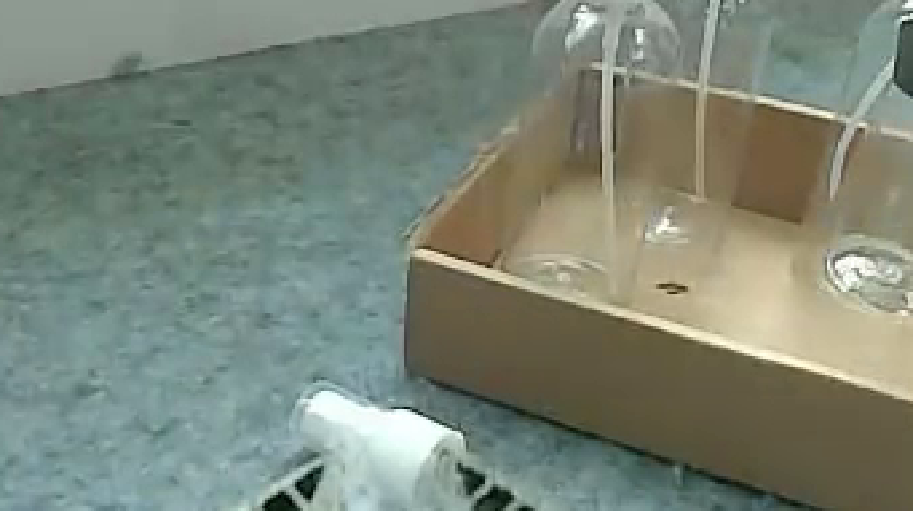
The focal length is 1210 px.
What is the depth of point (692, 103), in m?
0.37
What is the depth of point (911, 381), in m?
0.35
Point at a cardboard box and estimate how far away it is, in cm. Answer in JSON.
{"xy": [874, 418], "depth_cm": 28.7}
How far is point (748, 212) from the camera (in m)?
0.43
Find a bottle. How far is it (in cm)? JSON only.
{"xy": [606, 44], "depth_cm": 32.5}
